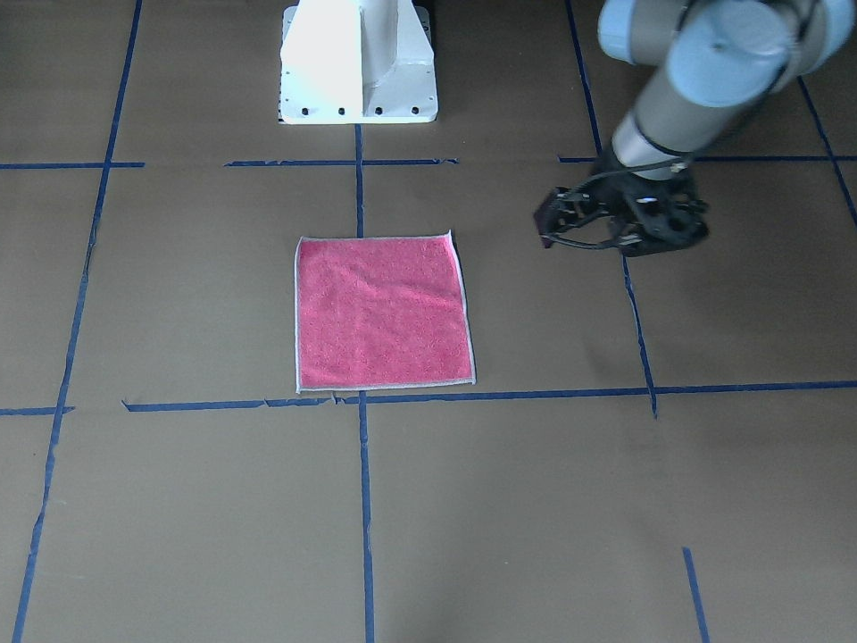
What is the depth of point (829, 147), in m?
1.061
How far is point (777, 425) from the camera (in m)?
0.847
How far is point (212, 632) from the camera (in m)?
0.715
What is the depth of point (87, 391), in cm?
82.1
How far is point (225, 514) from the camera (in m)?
0.767
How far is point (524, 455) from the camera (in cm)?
81.3
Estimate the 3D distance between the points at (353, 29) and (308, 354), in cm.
49.5
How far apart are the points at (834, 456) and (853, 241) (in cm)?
36.5
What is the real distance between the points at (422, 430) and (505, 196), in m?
0.405
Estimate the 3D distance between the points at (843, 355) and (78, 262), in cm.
112.1
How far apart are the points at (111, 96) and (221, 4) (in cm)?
27.2
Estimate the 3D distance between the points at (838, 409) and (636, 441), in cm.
29.5
